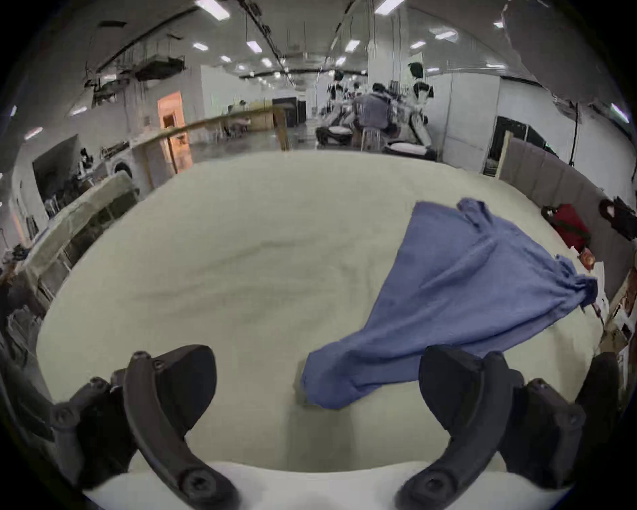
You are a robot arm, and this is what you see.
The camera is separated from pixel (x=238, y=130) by 196.0 inches.
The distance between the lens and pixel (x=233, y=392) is 5.6 inches.
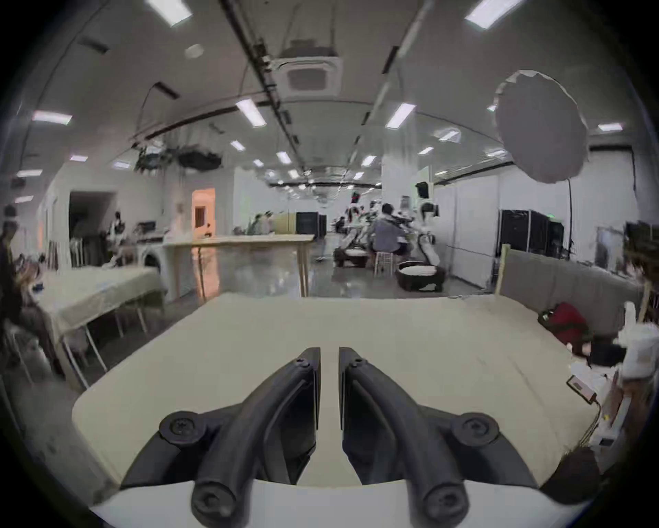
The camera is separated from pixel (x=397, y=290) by 102.5 inches.
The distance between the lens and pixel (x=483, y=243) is 93.7 inches.
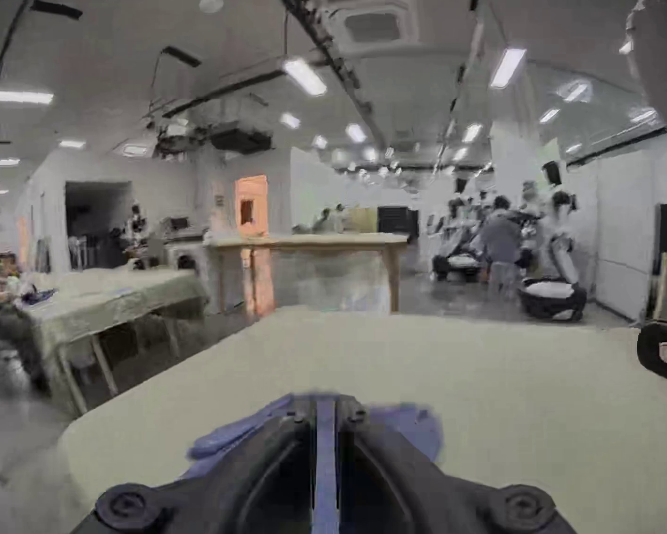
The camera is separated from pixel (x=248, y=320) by 91.9 inches.
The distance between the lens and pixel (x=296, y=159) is 277.7 inches.
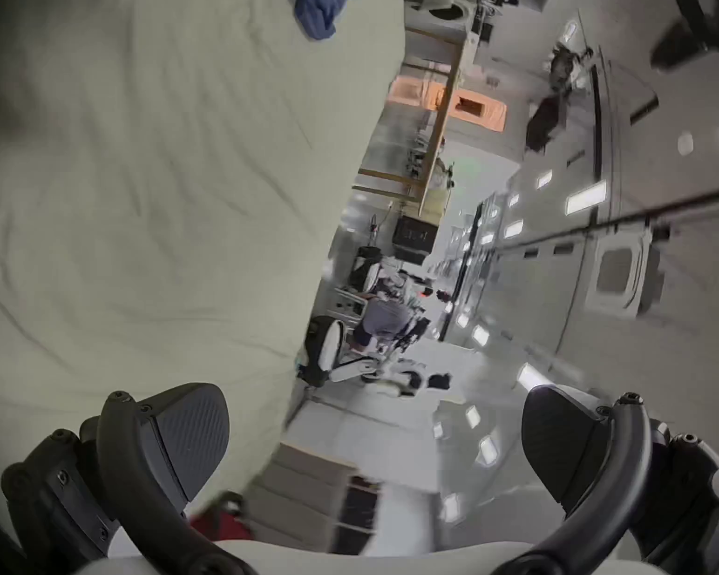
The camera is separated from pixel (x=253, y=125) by 14.0 inches.
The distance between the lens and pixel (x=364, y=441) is 107.4 inches.
